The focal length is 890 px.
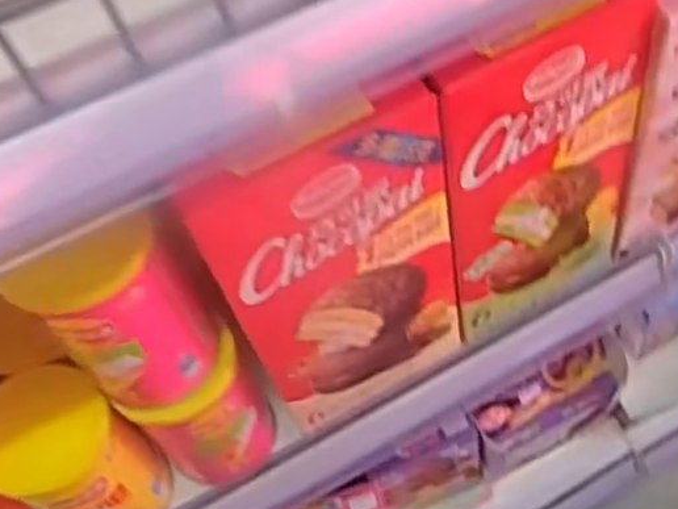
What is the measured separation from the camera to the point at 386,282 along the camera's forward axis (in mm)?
462

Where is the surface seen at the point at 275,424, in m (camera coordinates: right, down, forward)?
(-0.040, 0.107, 0.563)

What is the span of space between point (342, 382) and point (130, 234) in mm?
180

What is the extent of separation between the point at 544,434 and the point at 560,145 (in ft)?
1.459

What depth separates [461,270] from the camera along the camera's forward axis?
0.494 meters

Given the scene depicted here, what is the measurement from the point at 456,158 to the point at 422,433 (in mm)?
360

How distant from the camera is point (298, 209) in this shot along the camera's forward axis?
387mm

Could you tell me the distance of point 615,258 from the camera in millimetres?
582

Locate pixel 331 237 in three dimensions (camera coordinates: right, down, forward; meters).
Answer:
(-0.003, -0.008, 0.411)

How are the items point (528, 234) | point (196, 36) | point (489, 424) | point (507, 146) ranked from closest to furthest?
1. point (196, 36)
2. point (507, 146)
3. point (528, 234)
4. point (489, 424)

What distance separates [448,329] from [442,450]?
24.1 cm

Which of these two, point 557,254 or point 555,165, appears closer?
point 555,165

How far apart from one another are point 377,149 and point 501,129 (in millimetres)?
71

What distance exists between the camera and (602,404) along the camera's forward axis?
0.825 m

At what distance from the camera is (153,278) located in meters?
0.397

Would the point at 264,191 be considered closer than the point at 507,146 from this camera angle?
Yes

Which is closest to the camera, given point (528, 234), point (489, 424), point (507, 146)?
point (507, 146)

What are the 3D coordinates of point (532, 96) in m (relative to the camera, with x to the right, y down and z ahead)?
(0.090, -0.073, 0.407)

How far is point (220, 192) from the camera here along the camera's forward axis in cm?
36.8

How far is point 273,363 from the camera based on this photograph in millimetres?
470

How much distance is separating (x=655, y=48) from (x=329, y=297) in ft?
0.658

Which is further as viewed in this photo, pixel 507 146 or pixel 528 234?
pixel 528 234

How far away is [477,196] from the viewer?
1.460 feet
